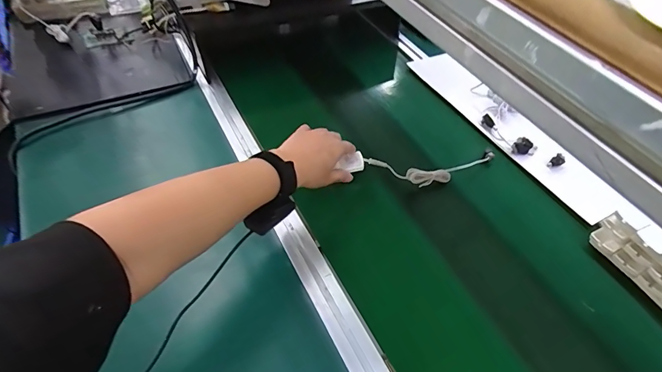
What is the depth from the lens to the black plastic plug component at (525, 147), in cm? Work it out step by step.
Opposite edges: (511, 147), (536, 147)
True size parallel to the image plane ≈ 4.6 cm
Size in the image = 536 − 511 = 25 px
Focal length ≈ 380 px
Distance from the camera = focal length × true size / size in the image = 380 × 4.6 / 25 = 69.9 cm
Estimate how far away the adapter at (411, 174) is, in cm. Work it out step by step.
Opposite edges: (338, 161), (489, 161)
True size parallel to the image plane ≈ 25.0 cm
Size in the image = 489 − 338 = 151 px
Distance from the camera = focal length × true size / size in the image = 380 × 25.0 / 151 = 62.9 cm
